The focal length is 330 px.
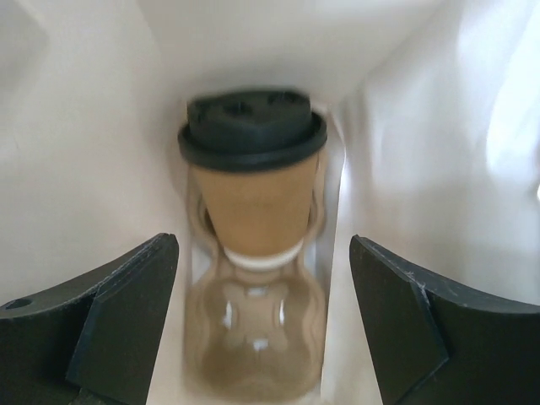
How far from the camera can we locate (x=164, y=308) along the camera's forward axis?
132mm

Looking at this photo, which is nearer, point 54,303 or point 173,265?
point 54,303

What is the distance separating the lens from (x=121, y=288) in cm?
9.3

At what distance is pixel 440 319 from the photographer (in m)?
0.074

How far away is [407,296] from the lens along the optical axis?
9.1 centimetres

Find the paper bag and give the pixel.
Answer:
(84, 127)

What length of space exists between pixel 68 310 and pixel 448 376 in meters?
0.083

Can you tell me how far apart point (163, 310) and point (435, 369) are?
9.6cm

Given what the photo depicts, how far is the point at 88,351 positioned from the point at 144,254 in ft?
0.146

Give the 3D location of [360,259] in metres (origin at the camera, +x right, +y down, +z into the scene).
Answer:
(0.037, 0.023, 0.136)

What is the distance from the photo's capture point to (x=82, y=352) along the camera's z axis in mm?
73

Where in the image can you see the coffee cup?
[254,194]

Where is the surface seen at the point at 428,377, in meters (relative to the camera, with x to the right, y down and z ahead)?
(0.038, 0.042, 0.080)

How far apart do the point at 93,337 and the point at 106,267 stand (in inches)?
1.18

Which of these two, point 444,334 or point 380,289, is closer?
point 444,334

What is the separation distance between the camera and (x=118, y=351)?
91 mm

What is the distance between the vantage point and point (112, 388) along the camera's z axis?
0.088 metres

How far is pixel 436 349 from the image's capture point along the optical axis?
2.98 inches

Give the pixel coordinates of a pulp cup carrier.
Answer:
(254,338)

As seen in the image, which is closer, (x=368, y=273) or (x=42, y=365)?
(x=42, y=365)
